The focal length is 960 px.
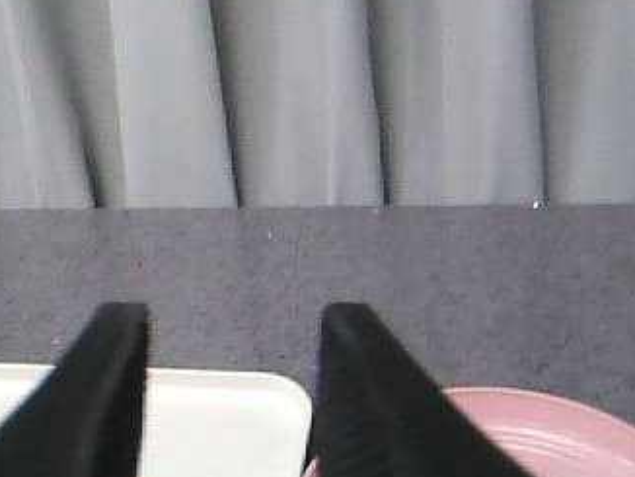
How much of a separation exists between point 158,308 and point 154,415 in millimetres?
130

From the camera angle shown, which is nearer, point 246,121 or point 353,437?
point 353,437

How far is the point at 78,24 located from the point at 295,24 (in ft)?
0.600

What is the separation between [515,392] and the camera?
1.831 feet

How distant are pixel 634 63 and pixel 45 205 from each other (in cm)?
51.2

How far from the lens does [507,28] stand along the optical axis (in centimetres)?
73.6

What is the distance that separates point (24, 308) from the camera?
2.357ft

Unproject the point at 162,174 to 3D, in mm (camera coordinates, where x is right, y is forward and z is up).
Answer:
(-135, 834, 55)

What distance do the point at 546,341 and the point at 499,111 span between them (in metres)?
0.210

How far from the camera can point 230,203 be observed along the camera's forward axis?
0.842 metres

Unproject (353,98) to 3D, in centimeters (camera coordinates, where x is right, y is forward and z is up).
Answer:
(2.9, 77.8, 11.3)

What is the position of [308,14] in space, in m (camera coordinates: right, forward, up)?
(-0.006, 0.761, 0.179)

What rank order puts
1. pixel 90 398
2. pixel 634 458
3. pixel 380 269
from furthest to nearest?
pixel 380 269 > pixel 634 458 > pixel 90 398

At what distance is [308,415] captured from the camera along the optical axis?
0.575m

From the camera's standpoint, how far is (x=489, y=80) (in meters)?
0.763

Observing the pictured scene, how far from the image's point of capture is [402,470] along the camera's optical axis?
0.275 feet

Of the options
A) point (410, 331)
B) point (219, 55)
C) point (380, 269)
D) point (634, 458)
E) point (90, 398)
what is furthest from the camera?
point (219, 55)

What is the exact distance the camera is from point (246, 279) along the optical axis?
738 mm

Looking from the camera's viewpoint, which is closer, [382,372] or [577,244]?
[382,372]

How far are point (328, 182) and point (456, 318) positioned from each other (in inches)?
7.99

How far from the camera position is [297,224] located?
80.8 centimetres
